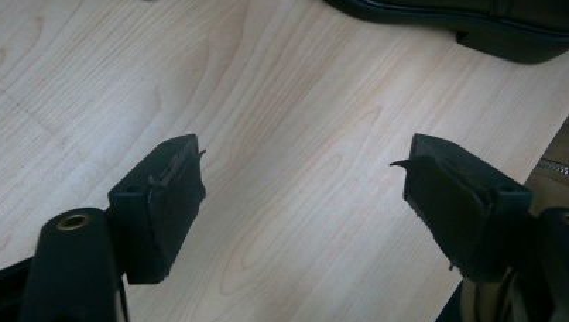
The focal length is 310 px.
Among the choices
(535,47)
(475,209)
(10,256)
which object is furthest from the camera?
(535,47)

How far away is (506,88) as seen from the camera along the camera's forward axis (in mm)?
248

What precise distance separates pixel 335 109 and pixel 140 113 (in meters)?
0.140

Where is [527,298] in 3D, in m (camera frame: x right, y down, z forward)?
(0.052, 0.030, 0.066)

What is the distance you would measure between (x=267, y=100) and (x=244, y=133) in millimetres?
29

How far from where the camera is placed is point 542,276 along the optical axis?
0.063 m

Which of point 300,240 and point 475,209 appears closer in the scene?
point 475,209

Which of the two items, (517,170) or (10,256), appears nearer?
(10,256)

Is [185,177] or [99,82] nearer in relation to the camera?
[185,177]

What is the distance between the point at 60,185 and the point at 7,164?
0.036 metres

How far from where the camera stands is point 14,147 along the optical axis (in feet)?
0.661

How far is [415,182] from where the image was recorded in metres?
0.098

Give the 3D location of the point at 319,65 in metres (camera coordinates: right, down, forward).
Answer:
(0.027, -0.072, 0.232)

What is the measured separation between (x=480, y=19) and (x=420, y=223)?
0.155 metres

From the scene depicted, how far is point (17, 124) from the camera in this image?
0.203 m

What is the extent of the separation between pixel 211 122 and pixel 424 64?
0.172 metres

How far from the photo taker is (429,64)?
0.796 feet

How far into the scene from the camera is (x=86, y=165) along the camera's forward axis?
0.205 metres

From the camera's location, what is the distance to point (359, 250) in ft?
0.716

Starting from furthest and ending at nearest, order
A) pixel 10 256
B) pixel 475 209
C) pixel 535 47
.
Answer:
pixel 535 47
pixel 10 256
pixel 475 209

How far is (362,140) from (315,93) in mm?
49

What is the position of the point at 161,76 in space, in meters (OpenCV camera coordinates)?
(-0.088, -0.060, 0.218)

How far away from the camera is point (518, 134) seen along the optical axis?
245 mm
